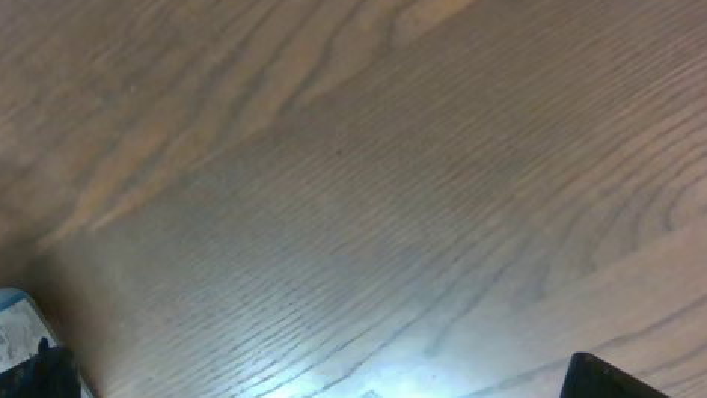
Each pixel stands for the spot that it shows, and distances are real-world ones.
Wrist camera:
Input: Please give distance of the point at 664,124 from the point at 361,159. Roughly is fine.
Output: ~7 in
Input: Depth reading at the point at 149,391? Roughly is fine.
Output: Roughly 12 in from the viewpoint.
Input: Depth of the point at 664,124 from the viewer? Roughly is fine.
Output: I'd say 12 in.
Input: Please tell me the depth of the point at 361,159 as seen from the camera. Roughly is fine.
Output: The depth is 12 in.
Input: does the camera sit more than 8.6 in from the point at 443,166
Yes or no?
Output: yes
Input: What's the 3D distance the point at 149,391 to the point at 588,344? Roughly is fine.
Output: 11 in
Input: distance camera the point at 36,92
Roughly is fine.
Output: Roughly 11 in from the viewpoint.
